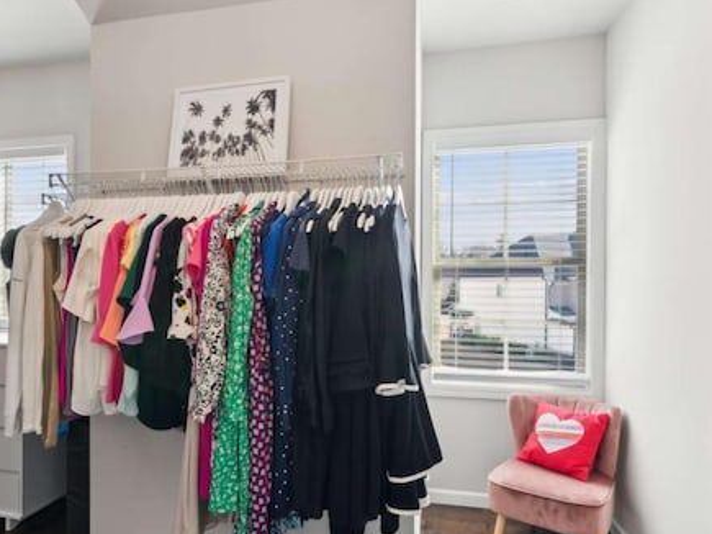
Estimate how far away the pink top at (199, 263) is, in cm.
175.3
